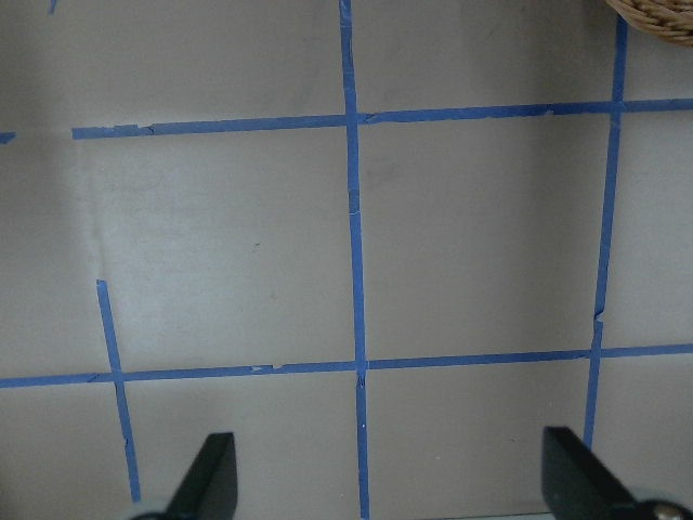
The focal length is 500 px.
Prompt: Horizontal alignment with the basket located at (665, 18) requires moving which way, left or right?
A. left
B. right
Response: B

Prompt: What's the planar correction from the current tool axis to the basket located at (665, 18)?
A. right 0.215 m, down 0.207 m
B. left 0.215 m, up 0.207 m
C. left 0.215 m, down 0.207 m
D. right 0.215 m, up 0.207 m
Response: D

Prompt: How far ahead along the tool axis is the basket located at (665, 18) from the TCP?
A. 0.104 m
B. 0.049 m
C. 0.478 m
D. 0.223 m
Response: D

